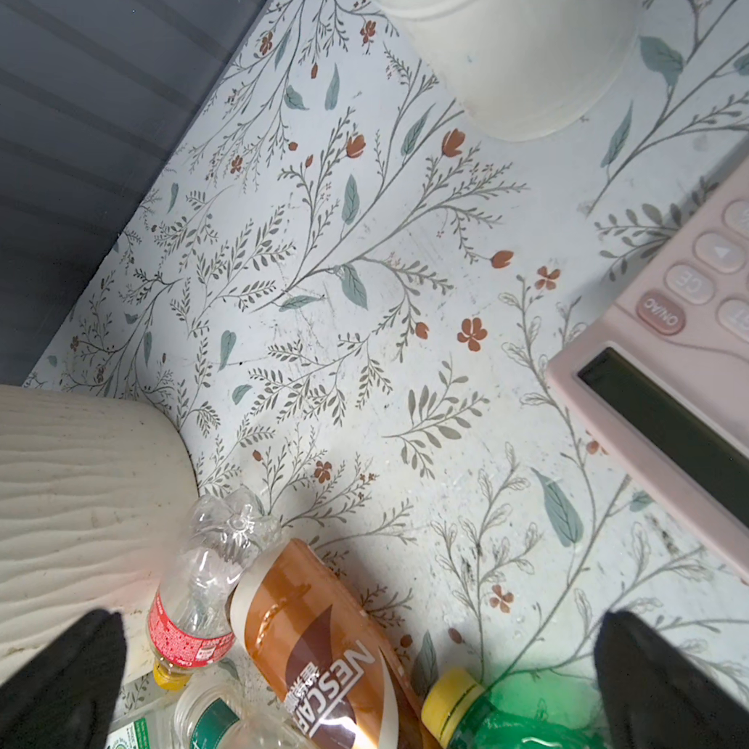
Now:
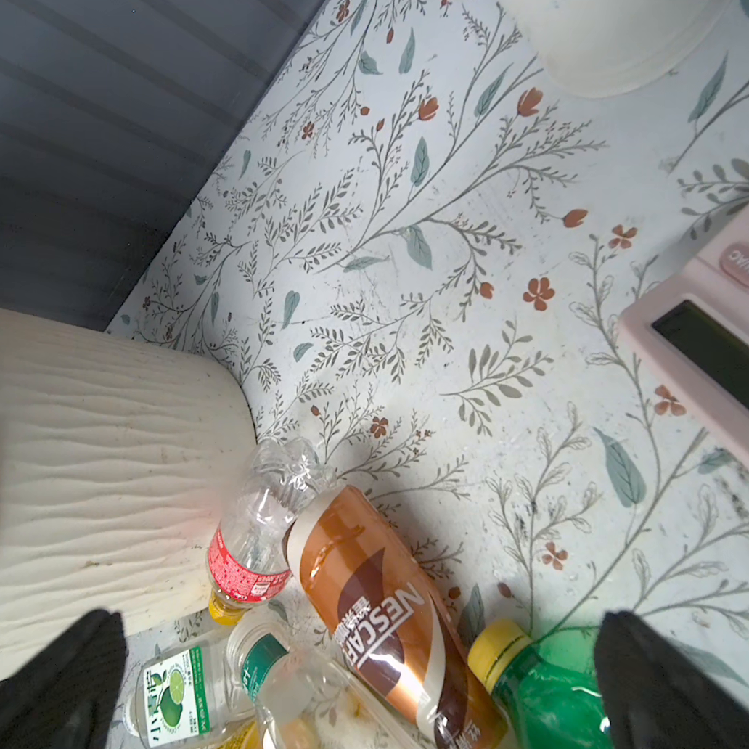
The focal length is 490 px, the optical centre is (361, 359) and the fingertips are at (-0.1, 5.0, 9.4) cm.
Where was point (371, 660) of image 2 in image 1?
[323, 727]
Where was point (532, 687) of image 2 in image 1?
[486, 736]
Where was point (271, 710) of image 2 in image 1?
out of view
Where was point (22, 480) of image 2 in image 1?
out of view
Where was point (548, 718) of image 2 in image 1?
out of view
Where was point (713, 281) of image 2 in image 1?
[632, 329]
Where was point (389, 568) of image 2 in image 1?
[337, 627]
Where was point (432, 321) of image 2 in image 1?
[370, 361]
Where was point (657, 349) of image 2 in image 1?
[582, 398]
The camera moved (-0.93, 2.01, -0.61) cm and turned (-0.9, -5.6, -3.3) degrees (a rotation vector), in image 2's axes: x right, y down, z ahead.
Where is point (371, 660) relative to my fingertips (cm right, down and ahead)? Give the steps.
Same point in image 1: (323, 727)
Lens distortion: small
With the camera's turn undone = (323, 727) rotated by (0.9, 5.6, 3.3) degrees = (351, 712)
Disparity in y = 712 − 660 = 52 px
Pixels from centre = 712 − 359 = 353 px
Depth = (focal length × move down − pixels from centre × move ahead) ÷ disparity = (490 × 2.01 − 353 × (-0.61)) ÷ 52 = (984.9 − (-215.33)) ÷ 52 = 1200.23 ÷ 52 = 23.1 cm
Right of the camera ≈ 0.5 cm
Down from the camera ≈ 13.4 cm
From the fingertips = (right, down, depth) − fingertips = (0.5, 13.4, 23.1) − (-0.1, 5.0, 9.4) = (0.6, 8.4, 13.7) cm
Between the fingers? no
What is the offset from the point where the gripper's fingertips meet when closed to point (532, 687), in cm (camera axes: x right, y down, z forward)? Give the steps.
Same point in image 1: (486, 736)
Lens distortion: small
With the camera's turn undone = (486, 736) rotated by (0.9, 5.6, 3.3) degrees = (514, 742)
Disparity in y = 742 − 687 = 55 px
Pixels from centre = 742 − 359 = 383 px
Depth = (focal length × move down − pixels from centre × move ahead) ÷ disparity = (490 × 2.01 − 383 × (-0.61)) ÷ 55 = (984.9 − (-233.63)) ÷ 55 = 1218.53 ÷ 55 = 22.2 cm
Right of the camera ≈ 7.8 cm
Down from the camera ≈ 14.0 cm
From the fingertips = (right, down, depth) − fingertips = (7.8, 14.0, 22.2) − (-0.1, 5.0, 9.4) = (7.9, 9.0, 12.8) cm
Between the fingers? no
